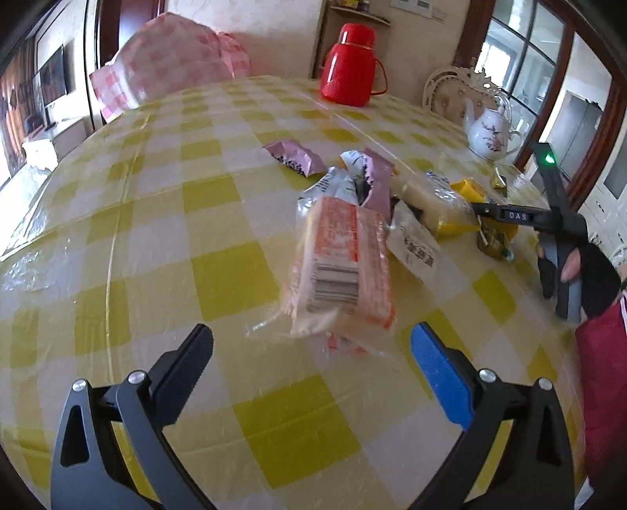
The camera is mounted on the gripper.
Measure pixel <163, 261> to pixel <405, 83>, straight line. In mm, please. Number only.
1514

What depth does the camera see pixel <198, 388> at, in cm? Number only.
11.5

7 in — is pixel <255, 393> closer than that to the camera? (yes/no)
Yes

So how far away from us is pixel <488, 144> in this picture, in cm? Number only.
45.8

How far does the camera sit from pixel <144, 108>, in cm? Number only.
41.2

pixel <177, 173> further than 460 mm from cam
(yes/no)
No

